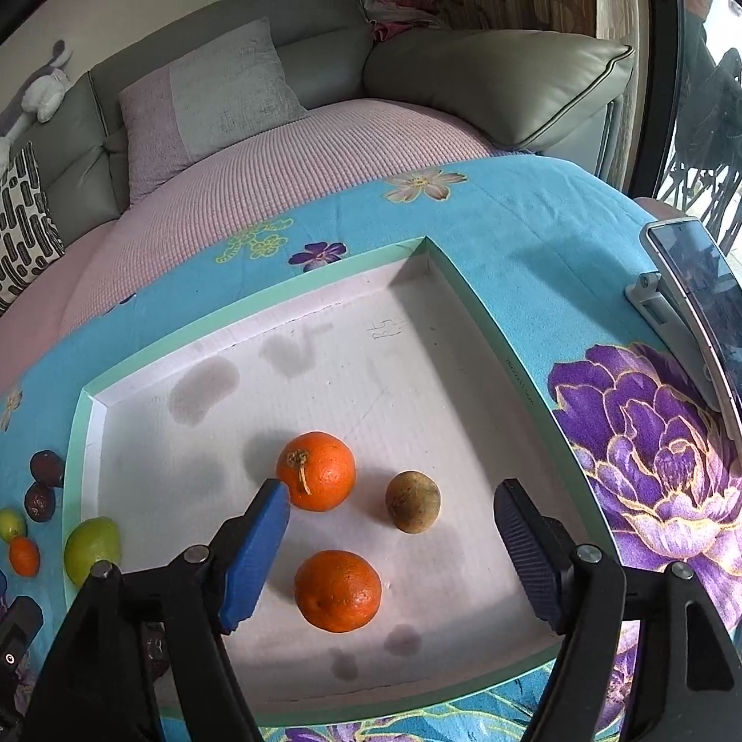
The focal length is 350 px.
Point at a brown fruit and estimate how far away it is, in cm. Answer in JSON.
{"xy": [411, 496], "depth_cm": 13.8}
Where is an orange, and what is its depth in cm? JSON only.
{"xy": [338, 589], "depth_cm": 11.5}
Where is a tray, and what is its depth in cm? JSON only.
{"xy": [367, 349], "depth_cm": 20.5}
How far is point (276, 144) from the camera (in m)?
0.436
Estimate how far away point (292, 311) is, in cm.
22.4
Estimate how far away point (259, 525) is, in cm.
8.5
